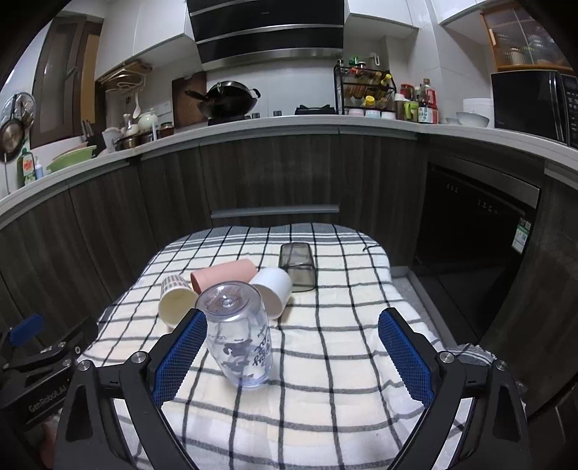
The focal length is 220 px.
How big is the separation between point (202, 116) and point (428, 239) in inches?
60.81

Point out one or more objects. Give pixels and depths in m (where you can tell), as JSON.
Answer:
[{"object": "clear printed glass cup", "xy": [238, 336]}, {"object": "spice rack", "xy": [365, 90], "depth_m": 1.027}, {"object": "checked cloth", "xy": [325, 362], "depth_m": 0.263}, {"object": "dark smoky tumbler", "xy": [297, 266], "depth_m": 0.411}, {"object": "dishwasher", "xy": [477, 231], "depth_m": 0.536}]

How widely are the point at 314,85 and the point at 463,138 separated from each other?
3.361 ft

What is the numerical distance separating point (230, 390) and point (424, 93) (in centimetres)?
127.3

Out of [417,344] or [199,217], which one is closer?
[417,344]

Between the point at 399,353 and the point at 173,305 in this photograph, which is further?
the point at 173,305

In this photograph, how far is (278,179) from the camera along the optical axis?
917mm

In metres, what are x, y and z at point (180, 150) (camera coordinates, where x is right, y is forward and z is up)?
(-0.509, 0.848, 0.447)

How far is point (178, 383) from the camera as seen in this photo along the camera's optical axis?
0.072m

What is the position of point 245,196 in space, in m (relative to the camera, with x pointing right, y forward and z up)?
(-0.208, 0.957, 0.235)

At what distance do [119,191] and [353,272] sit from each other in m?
1.026

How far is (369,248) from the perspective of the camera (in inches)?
20.34

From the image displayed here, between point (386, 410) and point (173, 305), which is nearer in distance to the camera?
point (386, 410)

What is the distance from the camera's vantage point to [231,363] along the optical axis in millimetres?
192

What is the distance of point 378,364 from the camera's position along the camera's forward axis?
24.7cm

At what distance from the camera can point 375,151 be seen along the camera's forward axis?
0.834m

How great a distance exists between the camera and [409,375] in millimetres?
71

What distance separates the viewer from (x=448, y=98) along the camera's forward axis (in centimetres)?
69.7
